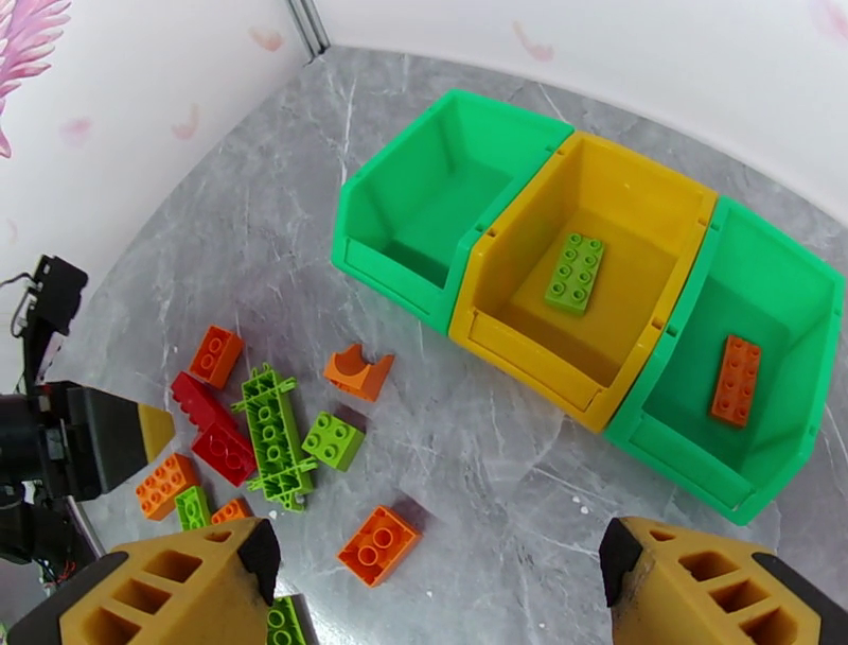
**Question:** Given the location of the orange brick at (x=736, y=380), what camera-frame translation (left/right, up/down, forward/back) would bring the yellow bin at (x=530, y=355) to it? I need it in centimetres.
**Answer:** Right by 15.5 cm, then down by 2.0 cm, then back by 1.1 cm

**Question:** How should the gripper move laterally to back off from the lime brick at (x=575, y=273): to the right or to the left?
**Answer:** Left

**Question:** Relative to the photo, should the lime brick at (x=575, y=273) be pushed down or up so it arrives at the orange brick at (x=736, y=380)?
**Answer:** Down

